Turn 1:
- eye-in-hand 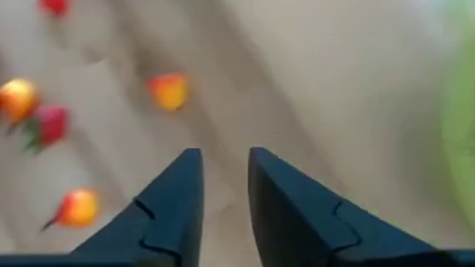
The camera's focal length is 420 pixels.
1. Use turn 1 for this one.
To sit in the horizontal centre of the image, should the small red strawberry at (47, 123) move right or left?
right
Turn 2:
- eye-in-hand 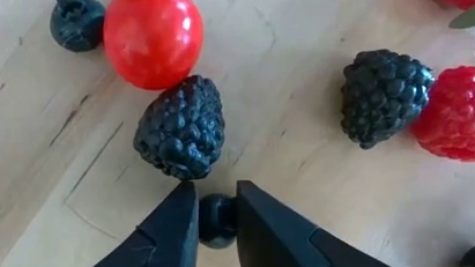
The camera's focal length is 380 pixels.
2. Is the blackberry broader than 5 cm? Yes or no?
No
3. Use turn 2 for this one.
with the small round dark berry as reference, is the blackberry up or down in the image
up
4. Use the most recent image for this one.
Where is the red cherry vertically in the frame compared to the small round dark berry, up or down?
up
